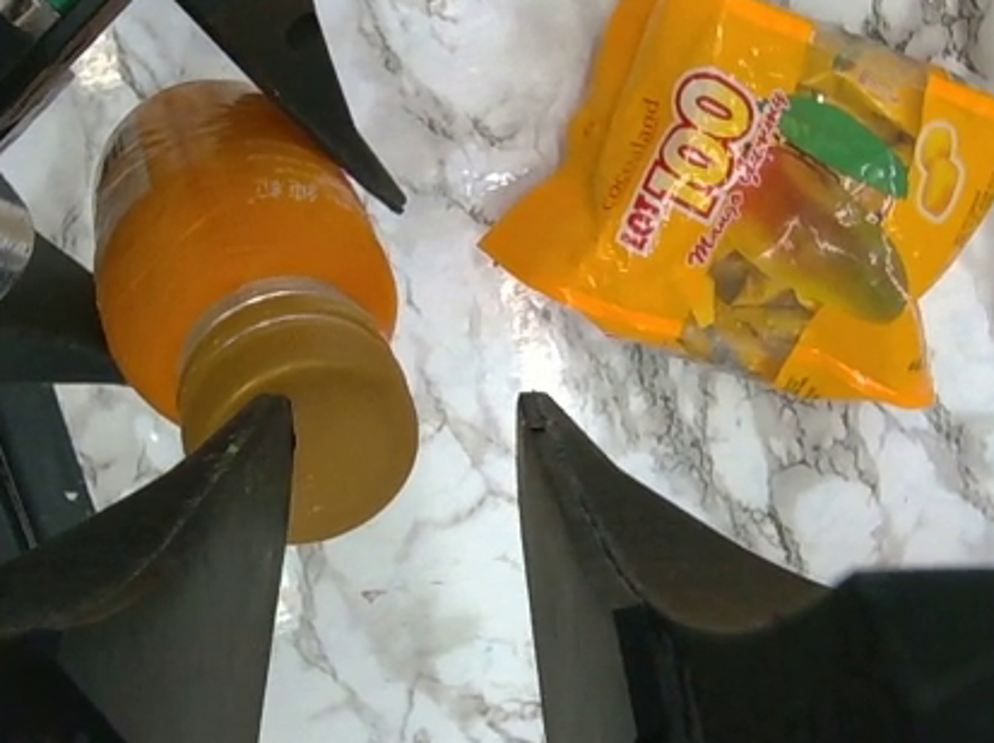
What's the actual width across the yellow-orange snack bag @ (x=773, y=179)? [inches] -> 5.8 in
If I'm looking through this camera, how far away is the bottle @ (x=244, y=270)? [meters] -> 0.177 m
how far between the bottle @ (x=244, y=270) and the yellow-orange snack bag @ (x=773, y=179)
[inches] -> 8.7 in
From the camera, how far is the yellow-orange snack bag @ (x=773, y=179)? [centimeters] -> 33.1 cm
